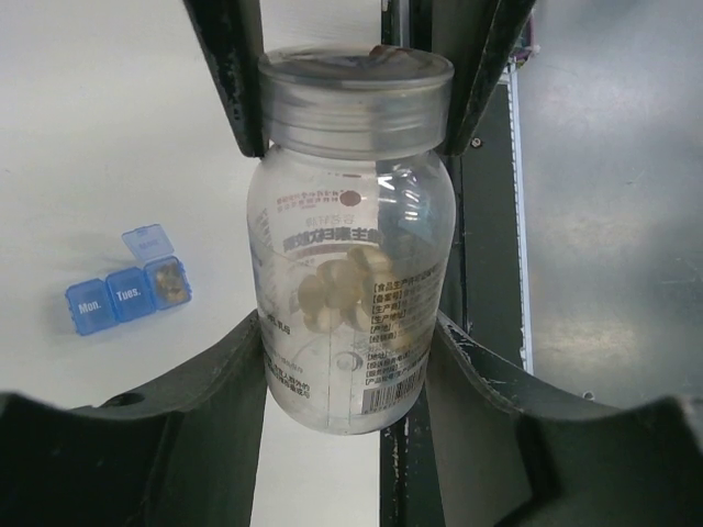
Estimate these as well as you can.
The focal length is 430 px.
Input: I'm trying to figure out if the bottle at pixel (349, 220) or the table at pixel (110, 132) is closer to the camera. Which?
Output: bottle
Input: Relative to the camera, is pixel (333, 347) farther off than pixel (207, 195)? Reply YES or NO.
Output: NO
Input: Which is further into the scene, pixel (335, 426) or pixel (656, 435)?
Output: pixel (335, 426)
